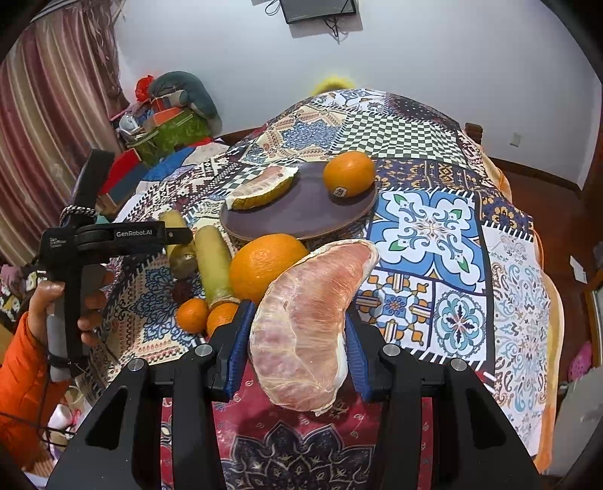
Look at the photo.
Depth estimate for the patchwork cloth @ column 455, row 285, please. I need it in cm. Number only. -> 17.5
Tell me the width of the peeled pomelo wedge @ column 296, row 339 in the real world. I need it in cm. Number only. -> 3.9
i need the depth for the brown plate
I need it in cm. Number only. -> 27.3
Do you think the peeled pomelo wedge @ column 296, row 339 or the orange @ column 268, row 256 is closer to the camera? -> peeled pomelo wedge
